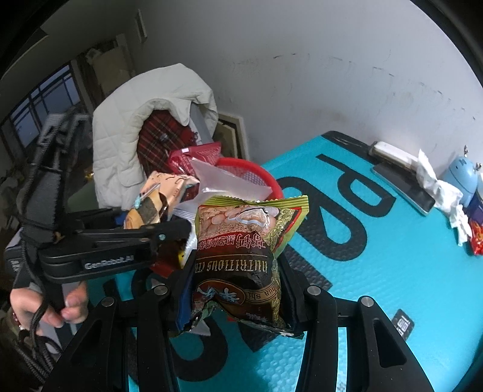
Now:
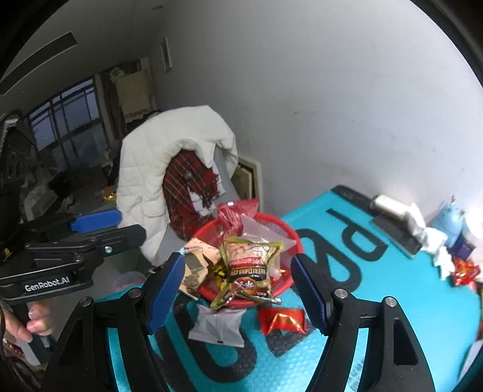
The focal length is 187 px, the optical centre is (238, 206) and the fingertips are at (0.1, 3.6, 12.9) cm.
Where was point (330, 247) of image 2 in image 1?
[324, 199]
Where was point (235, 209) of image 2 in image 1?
[191, 155]
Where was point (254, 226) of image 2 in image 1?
[214, 173]
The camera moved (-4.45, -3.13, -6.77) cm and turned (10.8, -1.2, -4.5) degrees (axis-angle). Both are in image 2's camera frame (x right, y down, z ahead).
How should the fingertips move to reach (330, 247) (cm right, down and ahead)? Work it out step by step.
Same point in image 1: (324, 199)
Lens distortion: too large to triangulate
Estimated depth ≈ 31.7 cm
Right of the camera ≈ 17.6 cm
Down from the camera ≈ 7.9 cm
Offset = (right, down, depth) - fingertips = (17.6, 7.9, 31.7) - (0.1, 3.6, 12.9) = (17.5, 4.3, 18.8) cm
Between the fingers? no
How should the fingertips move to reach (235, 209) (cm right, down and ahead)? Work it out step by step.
Same point in image 1: (191, 155)
Lens distortion: small
With the camera's turn undone = (191, 155) rotated by (-10.8, 1.2, 4.5) degrees = (199, 188)
Disparity in x = 199 - 235 = -36 px
Pixels from centre = 199 - 238 = -39 px
Depth = (focal length × move right - pixels from centre × move ahead) / disparity = (187 × (-4.45) - (-39) × (-6.77)) / (-36) = (-832.15 - 264.03) / (-36) = -1096.18 / (-36) = 30.4 cm
Right of the camera = (x - centre x) × depth / focal length = (235 - 238) × 30.4 / 187 = -0.5 cm
Down from the camera = (y - centre y) × depth / focal length = (209 - 206) × 30.4 / 187 = 0.5 cm
Offset = (right, down, depth) - fingertips = (-0.5, 0.5, 30.4) - (0.1, 3.6, 12.9) = (-0.6, -3.1, 17.5) cm
Between the fingers? no
